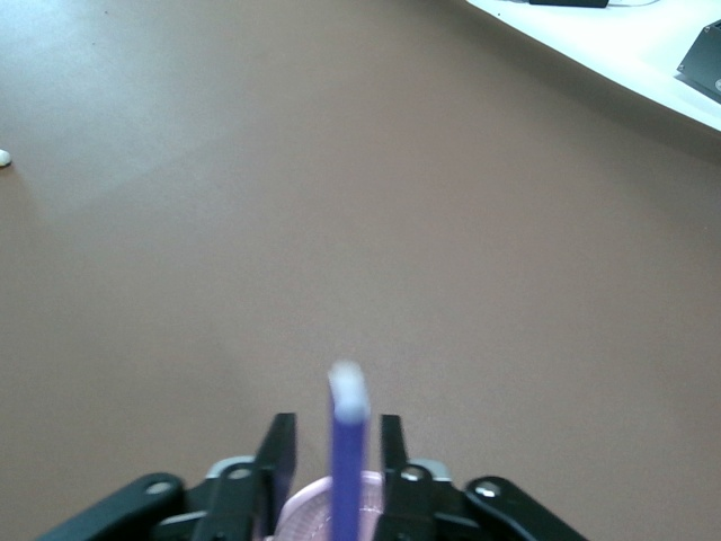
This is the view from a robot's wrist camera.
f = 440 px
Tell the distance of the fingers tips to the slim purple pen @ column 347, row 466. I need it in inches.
0.7 in
